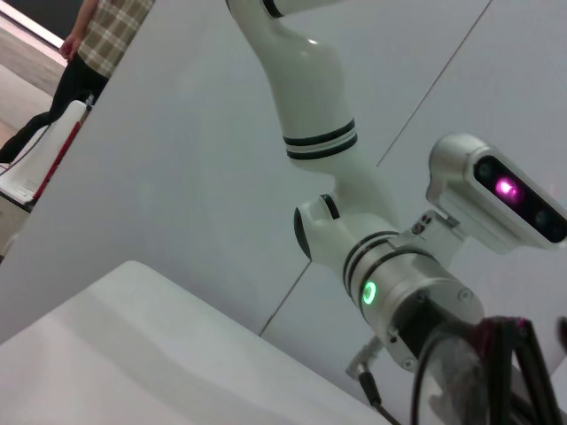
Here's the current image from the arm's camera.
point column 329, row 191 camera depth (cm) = 74.3
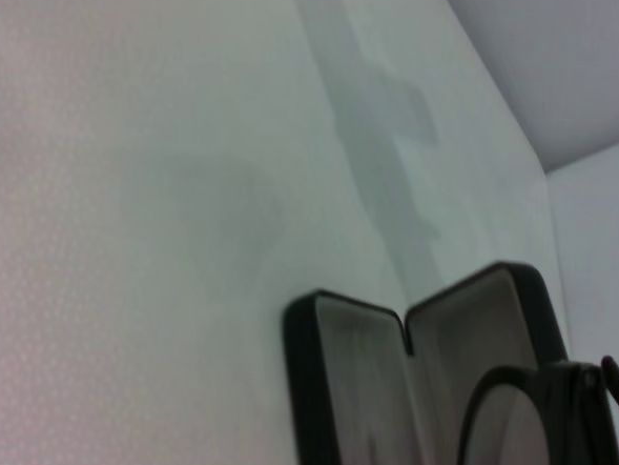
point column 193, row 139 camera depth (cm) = 24.5
